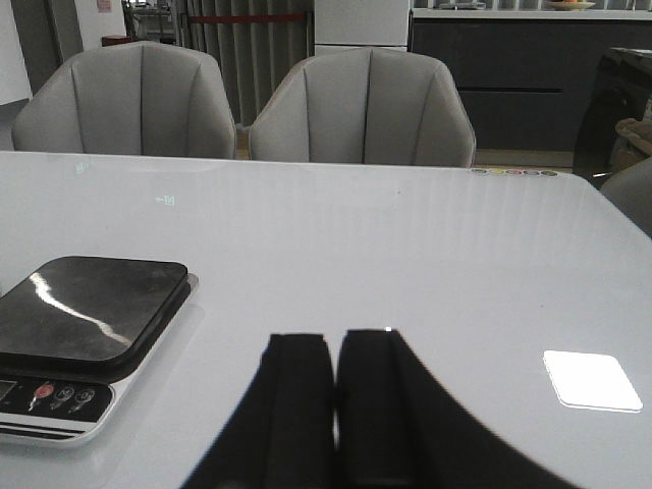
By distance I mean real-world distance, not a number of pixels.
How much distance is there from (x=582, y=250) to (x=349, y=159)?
0.639 meters

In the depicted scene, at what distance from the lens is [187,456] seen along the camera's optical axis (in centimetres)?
31.8

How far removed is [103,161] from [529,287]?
71.6 centimetres

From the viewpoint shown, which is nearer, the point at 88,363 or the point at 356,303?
the point at 88,363

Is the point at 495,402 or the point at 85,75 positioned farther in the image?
the point at 85,75

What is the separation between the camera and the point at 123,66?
1154 millimetres

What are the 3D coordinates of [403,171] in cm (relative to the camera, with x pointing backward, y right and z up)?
(-82.8, 13.4, 10.1)

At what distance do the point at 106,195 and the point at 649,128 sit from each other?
55.96 inches

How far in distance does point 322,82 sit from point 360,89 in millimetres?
86

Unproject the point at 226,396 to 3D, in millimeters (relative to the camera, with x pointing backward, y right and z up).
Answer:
(-365, -70, -119)

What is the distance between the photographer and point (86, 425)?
1.022 feet

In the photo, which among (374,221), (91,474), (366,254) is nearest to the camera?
(91,474)

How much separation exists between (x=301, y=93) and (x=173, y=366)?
2.704 ft

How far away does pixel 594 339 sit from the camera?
1.406 ft

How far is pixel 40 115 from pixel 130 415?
952mm

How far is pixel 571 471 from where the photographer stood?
0.311 metres

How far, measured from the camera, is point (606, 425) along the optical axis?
344mm

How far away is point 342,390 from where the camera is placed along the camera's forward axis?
0.094 meters

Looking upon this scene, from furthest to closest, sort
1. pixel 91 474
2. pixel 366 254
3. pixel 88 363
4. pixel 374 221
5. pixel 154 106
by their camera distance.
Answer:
pixel 154 106 > pixel 374 221 > pixel 366 254 > pixel 88 363 > pixel 91 474

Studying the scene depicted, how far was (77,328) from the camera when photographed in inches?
14.87

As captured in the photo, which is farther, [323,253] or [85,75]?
[85,75]

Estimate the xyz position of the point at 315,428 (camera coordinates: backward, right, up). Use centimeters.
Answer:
(-8.0, -0.1, -3.1)

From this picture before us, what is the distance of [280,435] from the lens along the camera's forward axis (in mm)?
77
